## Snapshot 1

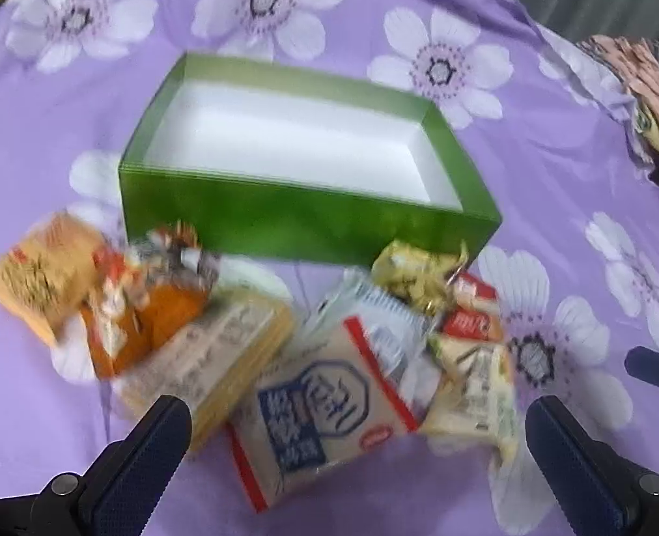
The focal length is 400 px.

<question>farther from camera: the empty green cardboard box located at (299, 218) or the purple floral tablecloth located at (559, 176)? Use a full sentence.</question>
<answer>In terms of distance to the camera, between the empty green cardboard box located at (299, 218) and the purple floral tablecloth located at (559, 176) the larger belongs to the purple floral tablecloth.</answer>
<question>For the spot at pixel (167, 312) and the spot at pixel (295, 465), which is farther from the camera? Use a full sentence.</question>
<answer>Out of the spot at pixel (167, 312) and the spot at pixel (295, 465), the one further from the camera is the spot at pixel (167, 312).</answer>
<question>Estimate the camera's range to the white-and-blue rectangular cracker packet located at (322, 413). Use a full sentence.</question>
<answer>The estimated depth of the white-and-blue rectangular cracker packet located at (322, 413) from the camera is 19.2 centimeters.</answer>
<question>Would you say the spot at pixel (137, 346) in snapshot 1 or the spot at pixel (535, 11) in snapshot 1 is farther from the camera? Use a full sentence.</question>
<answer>Measured from the camera, the farther of the spot at pixel (137, 346) in snapshot 1 and the spot at pixel (535, 11) in snapshot 1 is the spot at pixel (535, 11) in snapshot 1.</answer>
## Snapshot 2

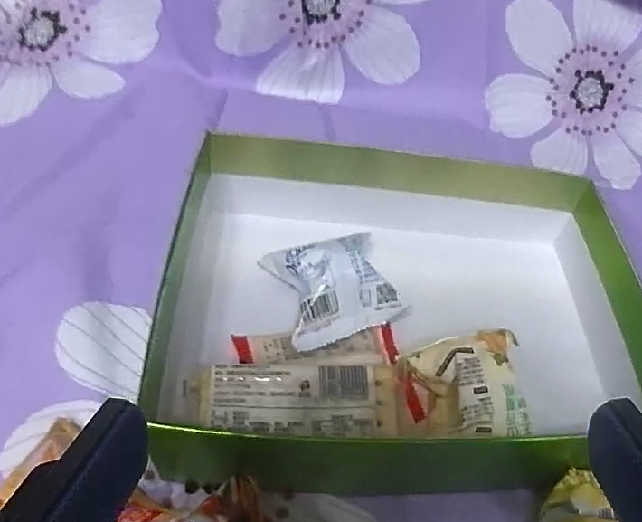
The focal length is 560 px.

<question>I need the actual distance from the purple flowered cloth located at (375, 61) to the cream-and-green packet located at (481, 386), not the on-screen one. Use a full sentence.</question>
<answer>The actual distance between the purple flowered cloth located at (375, 61) and the cream-and-green packet located at (481, 386) is close to 36.8 centimeters.</answer>
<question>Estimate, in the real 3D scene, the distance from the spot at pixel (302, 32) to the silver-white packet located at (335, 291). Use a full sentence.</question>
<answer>Going straight from the spot at pixel (302, 32) to the silver-white packet located at (335, 291) covers 30.9 centimeters.</answer>
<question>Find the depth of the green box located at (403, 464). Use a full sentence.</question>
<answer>The camera is separated from the green box located at (403, 464) by 23.4 centimeters.</answer>
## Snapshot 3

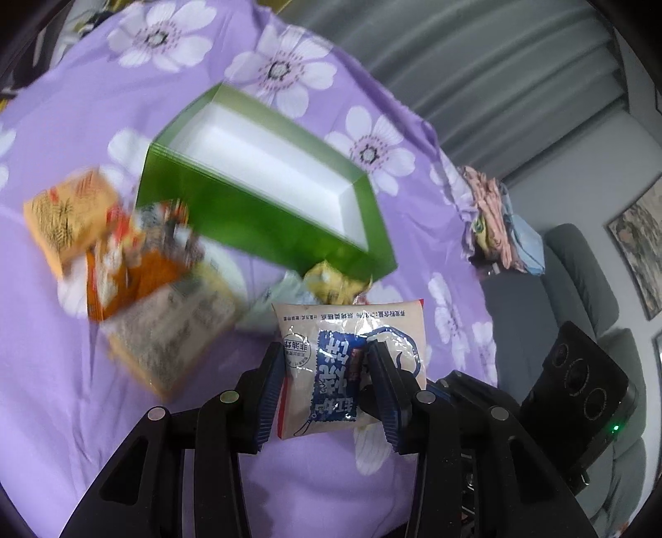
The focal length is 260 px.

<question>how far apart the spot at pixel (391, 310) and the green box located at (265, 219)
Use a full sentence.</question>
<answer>The direct distance between the spot at pixel (391, 310) and the green box located at (265, 219) works out to 12.8 centimeters.</answer>
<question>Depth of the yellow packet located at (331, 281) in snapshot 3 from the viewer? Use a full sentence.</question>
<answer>From the lens, the yellow packet located at (331, 281) in snapshot 3 is about 23.4 centimeters away.</answer>
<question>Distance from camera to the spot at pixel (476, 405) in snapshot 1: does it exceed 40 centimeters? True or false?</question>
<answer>false</answer>
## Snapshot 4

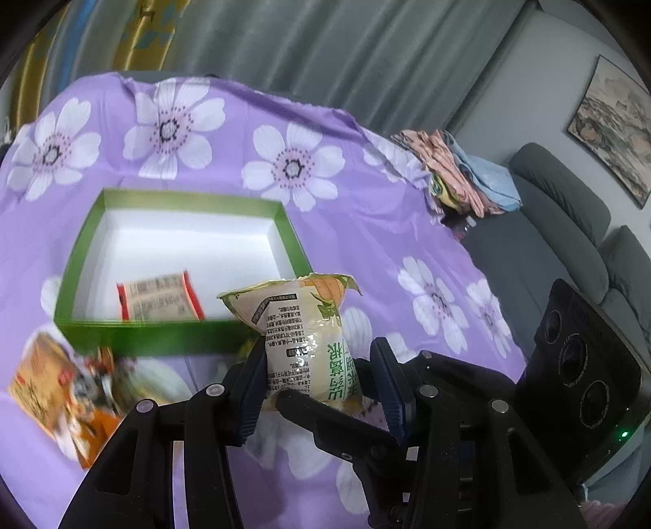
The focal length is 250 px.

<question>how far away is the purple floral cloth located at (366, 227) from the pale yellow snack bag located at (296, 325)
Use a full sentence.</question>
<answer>Measured in 3D, the distance from the pale yellow snack bag located at (296, 325) to the purple floral cloth located at (366, 227) is 49.6 centimeters.</answer>
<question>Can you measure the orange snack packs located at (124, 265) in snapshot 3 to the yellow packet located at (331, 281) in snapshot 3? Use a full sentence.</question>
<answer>Taking depth into account, the orange snack packs located at (124, 265) in snapshot 3 and the yellow packet located at (331, 281) in snapshot 3 are 17.2 centimeters apart.</answer>
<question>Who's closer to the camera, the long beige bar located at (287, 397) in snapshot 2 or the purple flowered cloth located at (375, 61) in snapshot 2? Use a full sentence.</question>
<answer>Between the long beige bar located at (287, 397) in snapshot 2 and the purple flowered cloth located at (375, 61) in snapshot 2, the one closer to the camera is the long beige bar.</answer>
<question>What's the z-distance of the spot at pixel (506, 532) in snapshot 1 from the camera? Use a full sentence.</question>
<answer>The spot at pixel (506, 532) in snapshot 1 has a depth from the camera of 18.6 centimeters.</answer>
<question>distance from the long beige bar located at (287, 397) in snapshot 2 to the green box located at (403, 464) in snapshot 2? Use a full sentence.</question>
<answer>The real-world distance between the long beige bar located at (287, 397) in snapshot 2 and the green box located at (403, 464) in snapshot 2 is approximately 6.8 centimeters.</answer>
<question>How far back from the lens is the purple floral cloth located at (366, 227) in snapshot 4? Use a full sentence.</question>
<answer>The distance from the camera to the purple floral cloth located at (366, 227) in snapshot 4 is 56.6 centimeters.</answer>
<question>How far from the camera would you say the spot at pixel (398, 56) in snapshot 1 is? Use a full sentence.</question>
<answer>The spot at pixel (398, 56) in snapshot 1 lies at roughly 55.6 centimeters from the camera.</answer>
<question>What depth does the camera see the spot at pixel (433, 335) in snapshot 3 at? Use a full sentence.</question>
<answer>The spot at pixel (433, 335) in snapshot 3 is at a depth of 42.8 centimeters.</answer>
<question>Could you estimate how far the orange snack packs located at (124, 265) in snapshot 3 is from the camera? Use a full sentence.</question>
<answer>The distance between the lens and the orange snack packs located at (124, 265) in snapshot 3 is 11.4 centimeters.</answer>
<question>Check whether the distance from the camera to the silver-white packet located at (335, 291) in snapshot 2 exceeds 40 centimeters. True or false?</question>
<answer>false</answer>
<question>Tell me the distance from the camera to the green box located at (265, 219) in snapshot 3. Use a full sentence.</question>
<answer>The camera sees the green box located at (265, 219) in snapshot 3 at a depth of 20.1 centimeters.</answer>
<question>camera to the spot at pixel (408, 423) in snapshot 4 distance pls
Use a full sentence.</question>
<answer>The estimated depth of the spot at pixel (408, 423) in snapshot 4 from the camera is 6.6 centimeters.</answer>
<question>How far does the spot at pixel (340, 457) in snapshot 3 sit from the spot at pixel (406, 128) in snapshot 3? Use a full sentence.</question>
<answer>The spot at pixel (340, 457) in snapshot 3 lies at a distance from the spot at pixel (406, 128) in snapshot 3 of about 66.2 centimeters.</answer>
